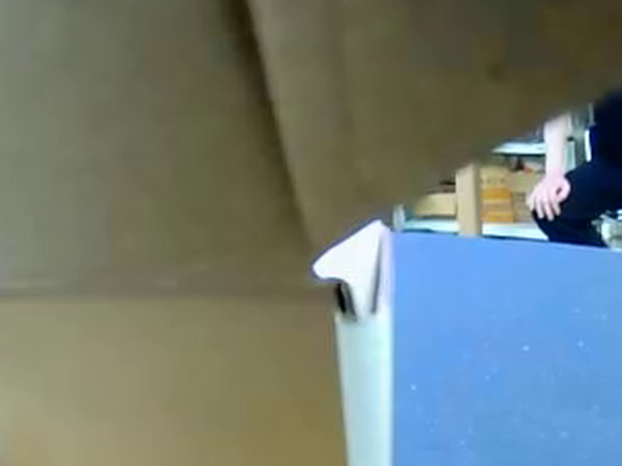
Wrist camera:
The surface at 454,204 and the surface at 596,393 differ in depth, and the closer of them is the surface at 596,393.
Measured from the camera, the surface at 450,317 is 36.6 cm away.
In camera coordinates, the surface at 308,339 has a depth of 9.2 cm.
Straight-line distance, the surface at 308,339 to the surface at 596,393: 23.4 cm.
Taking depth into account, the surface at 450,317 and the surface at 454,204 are 245.9 cm apart.
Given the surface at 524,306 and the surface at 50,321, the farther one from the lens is the surface at 524,306.
